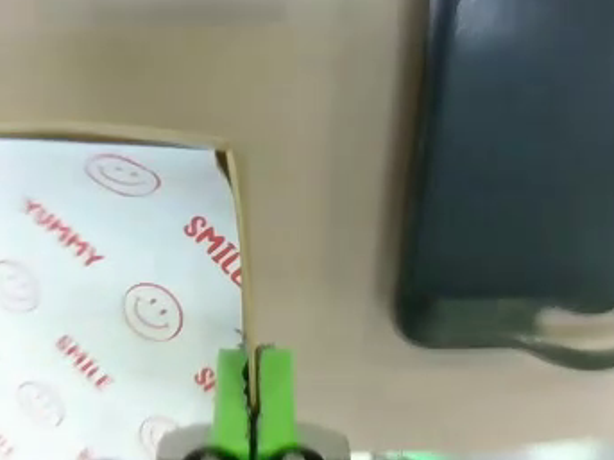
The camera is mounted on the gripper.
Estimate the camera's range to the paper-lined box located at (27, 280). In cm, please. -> ~16 cm.
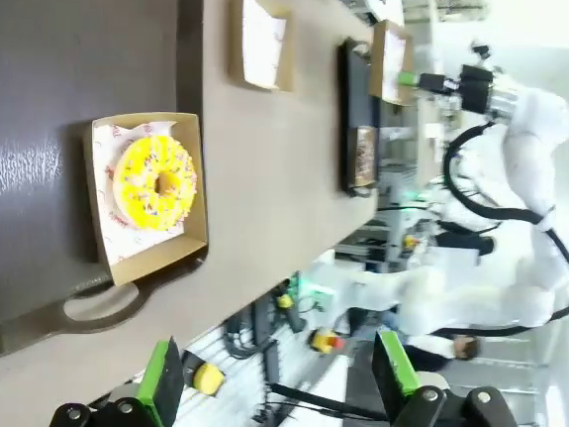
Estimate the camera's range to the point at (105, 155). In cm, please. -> ~28 cm.
